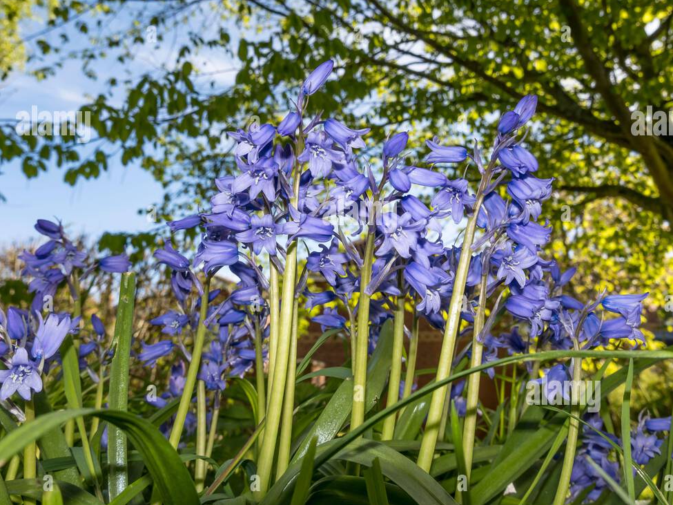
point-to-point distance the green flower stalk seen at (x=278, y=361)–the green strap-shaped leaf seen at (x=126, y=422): 10.0 cm
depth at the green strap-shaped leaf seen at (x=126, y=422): 36.1 cm
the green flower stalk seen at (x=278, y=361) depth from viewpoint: 43.8 cm
